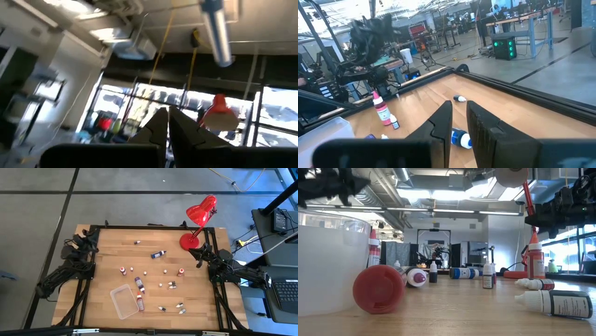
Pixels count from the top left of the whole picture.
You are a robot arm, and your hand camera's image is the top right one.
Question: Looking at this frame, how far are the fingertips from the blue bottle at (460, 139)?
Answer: roughly 0.222 metres

